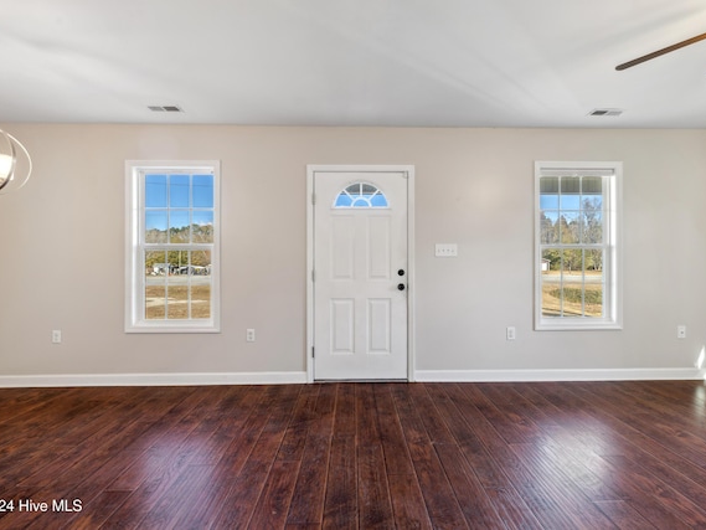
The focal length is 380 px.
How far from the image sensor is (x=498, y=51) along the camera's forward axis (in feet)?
7.95

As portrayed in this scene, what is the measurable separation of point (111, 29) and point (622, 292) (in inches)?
184

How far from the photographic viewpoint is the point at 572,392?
3434mm

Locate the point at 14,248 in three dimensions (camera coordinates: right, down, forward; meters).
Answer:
(-3.23, -0.15, 3.79)

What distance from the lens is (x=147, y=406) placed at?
10.7 ft

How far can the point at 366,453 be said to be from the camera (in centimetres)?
238

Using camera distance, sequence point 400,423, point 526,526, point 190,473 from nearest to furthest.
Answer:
point 526,526 → point 190,473 → point 400,423

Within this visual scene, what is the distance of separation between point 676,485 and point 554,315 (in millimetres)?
2074

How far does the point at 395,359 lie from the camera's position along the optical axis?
12.6 ft

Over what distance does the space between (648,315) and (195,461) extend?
4240 mm

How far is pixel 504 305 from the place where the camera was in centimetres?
383

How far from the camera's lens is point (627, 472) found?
83.3 inches

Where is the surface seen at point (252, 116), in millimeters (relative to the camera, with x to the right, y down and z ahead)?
(-920, -1371, 3576)

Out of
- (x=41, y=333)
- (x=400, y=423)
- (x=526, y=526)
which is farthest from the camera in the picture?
(x=41, y=333)

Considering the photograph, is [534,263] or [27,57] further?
[534,263]

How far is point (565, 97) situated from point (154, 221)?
3.95 m

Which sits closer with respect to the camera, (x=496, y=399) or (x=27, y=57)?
(x=27, y=57)

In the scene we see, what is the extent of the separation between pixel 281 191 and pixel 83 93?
1709mm

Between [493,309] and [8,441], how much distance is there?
396 centimetres

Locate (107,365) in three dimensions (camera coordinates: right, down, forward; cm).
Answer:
(-238, 98, 382)

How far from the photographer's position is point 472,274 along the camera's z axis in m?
3.83

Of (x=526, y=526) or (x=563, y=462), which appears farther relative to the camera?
(x=563, y=462)

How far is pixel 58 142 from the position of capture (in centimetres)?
380
